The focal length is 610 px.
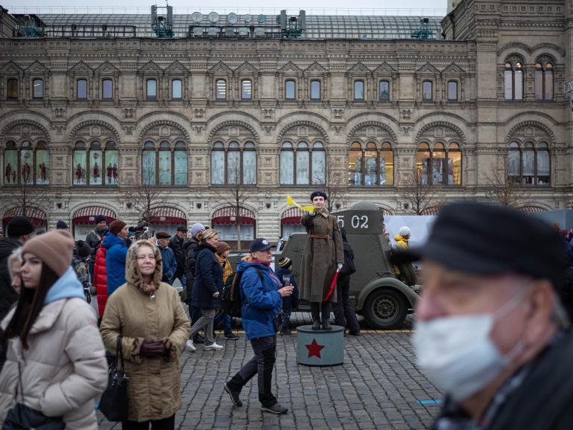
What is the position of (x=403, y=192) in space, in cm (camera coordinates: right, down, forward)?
(726, -141, 3770)

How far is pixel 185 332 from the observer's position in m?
4.57

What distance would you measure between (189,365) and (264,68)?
101 feet

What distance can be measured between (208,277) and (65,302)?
6524 mm

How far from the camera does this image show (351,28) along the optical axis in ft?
167

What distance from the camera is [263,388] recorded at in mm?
6540

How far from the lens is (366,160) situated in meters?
38.1

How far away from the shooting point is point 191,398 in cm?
733

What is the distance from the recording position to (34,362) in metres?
3.28

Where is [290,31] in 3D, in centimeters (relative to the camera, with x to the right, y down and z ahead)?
(33, -1328, 4409)

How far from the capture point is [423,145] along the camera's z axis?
38245mm

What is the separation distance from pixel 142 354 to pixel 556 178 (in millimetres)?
38131

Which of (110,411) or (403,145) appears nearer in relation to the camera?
(110,411)

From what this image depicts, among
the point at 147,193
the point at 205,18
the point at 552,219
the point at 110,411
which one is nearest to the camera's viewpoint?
the point at 110,411

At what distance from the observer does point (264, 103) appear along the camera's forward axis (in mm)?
37673

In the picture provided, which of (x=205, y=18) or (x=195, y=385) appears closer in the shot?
(x=195, y=385)

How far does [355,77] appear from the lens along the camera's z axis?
38.0 meters

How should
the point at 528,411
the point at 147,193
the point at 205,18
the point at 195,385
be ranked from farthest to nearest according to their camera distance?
the point at 205,18
the point at 147,193
the point at 195,385
the point at 528,411

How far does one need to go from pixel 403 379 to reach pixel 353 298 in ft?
14.2

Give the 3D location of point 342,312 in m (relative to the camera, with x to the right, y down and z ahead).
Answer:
(1.04, 1.80, 11.15)

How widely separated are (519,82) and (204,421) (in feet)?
121

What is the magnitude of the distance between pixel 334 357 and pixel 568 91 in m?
32.5

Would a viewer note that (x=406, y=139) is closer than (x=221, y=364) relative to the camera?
No
